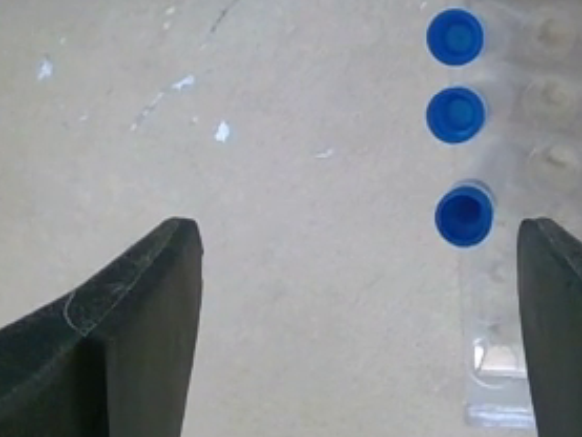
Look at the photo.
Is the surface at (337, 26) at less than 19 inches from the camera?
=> Yep.
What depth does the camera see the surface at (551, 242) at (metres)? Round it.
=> About 0.13 metres.
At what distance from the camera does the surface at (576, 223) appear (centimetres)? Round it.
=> About 28 centimetres.
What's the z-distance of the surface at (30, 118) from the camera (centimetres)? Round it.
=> About 34 centimetres.
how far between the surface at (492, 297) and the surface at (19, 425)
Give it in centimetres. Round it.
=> About 24 centimetres.
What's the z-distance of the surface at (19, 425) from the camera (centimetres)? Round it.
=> About 7 centimetres.
